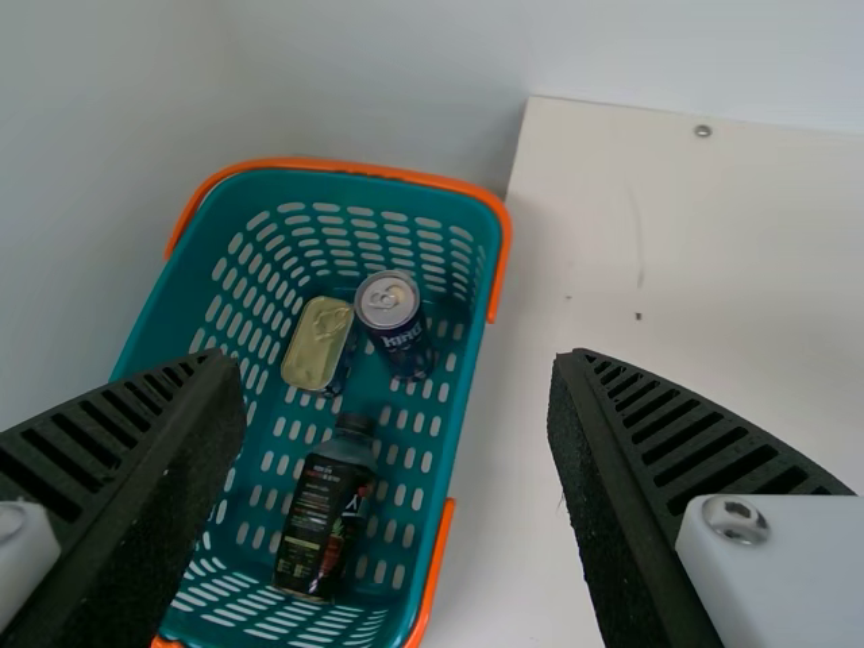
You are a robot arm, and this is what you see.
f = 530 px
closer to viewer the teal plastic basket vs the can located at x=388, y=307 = can
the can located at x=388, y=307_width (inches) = 2
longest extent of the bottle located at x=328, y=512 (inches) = 6
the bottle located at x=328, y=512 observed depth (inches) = 18
